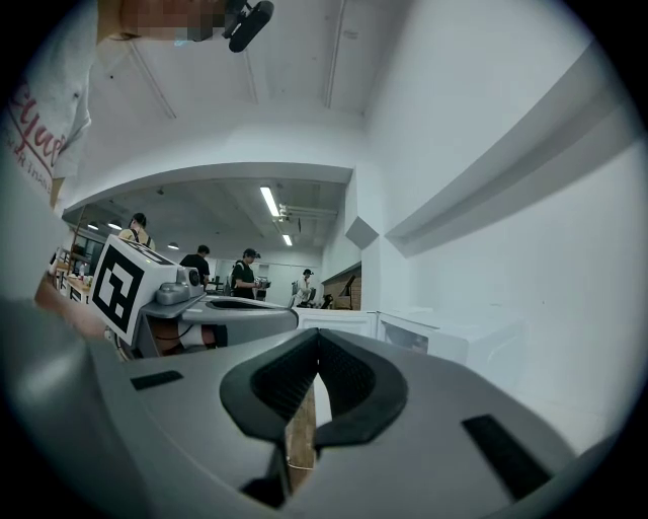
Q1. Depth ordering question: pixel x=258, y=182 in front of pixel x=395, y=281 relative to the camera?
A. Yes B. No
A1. B

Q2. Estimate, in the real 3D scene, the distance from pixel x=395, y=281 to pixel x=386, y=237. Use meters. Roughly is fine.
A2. 0.3 m

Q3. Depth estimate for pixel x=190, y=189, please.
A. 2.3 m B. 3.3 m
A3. B

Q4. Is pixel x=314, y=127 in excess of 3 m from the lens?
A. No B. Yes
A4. A

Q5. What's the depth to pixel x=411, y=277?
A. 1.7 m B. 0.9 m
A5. B

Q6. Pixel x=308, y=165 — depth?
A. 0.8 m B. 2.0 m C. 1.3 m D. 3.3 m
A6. C

